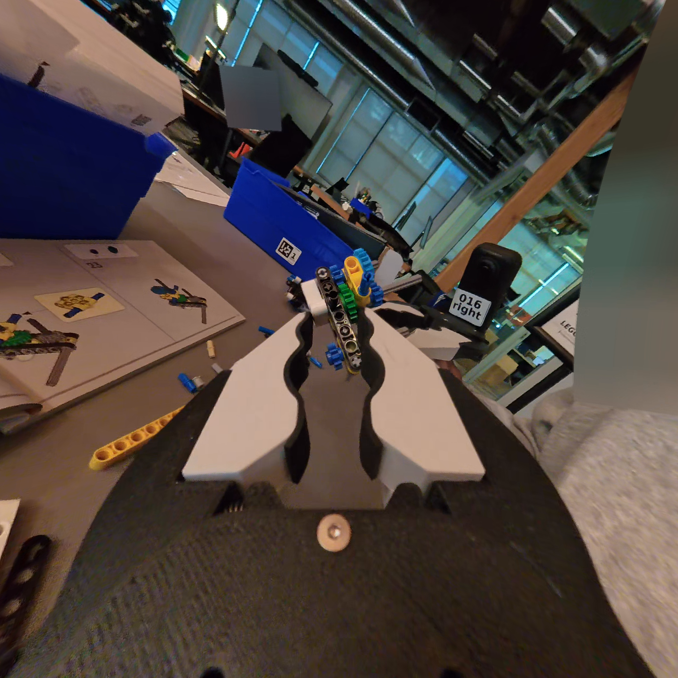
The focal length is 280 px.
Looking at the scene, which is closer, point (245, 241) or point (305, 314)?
point (305, 314)

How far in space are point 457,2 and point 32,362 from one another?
5063mm

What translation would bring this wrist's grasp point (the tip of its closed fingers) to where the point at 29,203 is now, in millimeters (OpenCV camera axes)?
(-202, -74, 33)

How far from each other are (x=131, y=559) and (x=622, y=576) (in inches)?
9.41

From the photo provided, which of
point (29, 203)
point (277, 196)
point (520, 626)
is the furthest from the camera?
point (277, 196)

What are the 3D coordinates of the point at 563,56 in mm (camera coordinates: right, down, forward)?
(2196, -2758, 2779)

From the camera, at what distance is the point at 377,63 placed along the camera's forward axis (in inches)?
193.39

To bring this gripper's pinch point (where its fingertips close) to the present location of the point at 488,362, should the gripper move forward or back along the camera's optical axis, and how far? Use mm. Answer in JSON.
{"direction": "forward", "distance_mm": 3781}

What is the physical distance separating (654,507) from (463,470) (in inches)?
8.34

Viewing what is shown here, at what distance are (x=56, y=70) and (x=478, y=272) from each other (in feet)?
1.075

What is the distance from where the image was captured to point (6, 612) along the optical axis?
0.091 metres

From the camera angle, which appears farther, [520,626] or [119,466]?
[119,466]

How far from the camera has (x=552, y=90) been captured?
3045 millimetres

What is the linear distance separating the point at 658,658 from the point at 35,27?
396 millimetres

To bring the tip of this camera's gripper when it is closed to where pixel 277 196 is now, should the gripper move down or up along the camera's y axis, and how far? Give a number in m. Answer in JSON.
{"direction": "up", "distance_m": 0.219}

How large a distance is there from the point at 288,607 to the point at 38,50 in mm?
240

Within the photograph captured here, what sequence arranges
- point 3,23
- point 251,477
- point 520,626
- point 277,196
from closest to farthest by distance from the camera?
point 520,626, point 251,477, point 3,23, point 277,196

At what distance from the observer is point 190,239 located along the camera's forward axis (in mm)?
365

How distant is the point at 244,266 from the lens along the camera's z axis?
1.345ft

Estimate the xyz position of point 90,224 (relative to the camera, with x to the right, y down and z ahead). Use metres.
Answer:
(-0.202, -0.094, 0.232)

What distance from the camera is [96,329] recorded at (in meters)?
0.183

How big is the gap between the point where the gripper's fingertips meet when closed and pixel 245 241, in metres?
0.401

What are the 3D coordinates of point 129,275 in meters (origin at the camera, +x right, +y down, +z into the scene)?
(-0.176, -0.053, 0.239)

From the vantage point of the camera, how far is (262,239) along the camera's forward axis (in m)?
0.504

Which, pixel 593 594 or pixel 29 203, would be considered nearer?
pixel 593 594

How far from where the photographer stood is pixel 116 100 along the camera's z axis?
18.0 centimetres

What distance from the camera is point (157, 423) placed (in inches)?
6.29
